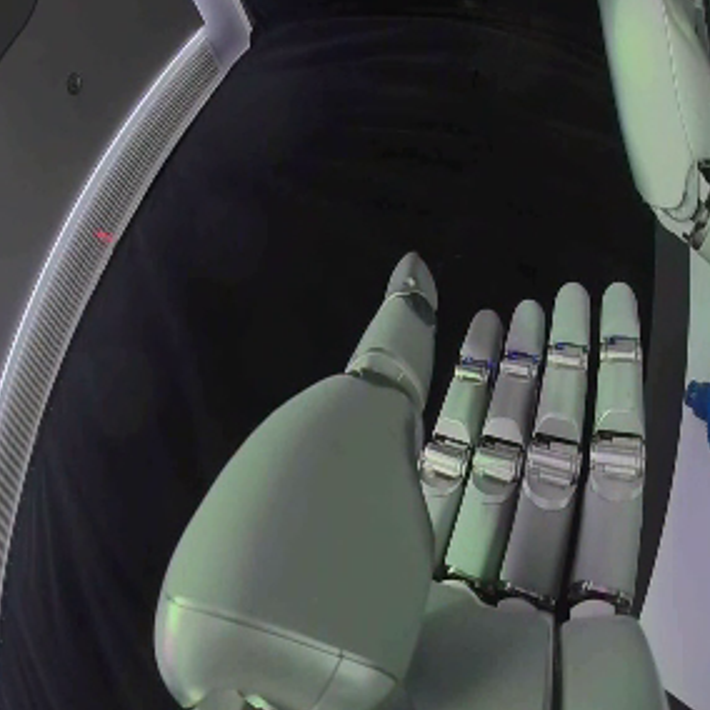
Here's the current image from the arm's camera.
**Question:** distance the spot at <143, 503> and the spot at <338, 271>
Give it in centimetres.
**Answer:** Around 57.9 centimetres.

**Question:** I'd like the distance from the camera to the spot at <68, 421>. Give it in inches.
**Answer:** About 32.2 inches from the camera.

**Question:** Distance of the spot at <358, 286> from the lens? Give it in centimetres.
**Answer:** Maybe 63.7 centimetres.

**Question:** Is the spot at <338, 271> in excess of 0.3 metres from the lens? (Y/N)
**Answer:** Y

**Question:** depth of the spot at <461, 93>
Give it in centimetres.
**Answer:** 73.0 centimetres.

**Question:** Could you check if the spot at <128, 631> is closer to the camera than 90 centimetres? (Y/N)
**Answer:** Y

